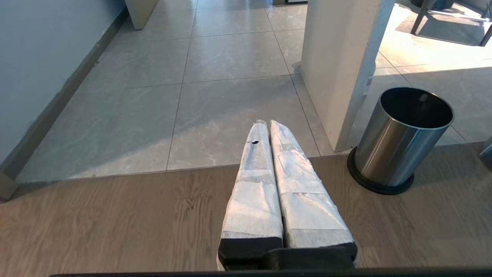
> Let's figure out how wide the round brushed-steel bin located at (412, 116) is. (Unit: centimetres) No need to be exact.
19 centimetres
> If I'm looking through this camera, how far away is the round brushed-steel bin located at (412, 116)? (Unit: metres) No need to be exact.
0.82 metres
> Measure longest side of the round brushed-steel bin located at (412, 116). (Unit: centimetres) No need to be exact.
36 centimetres
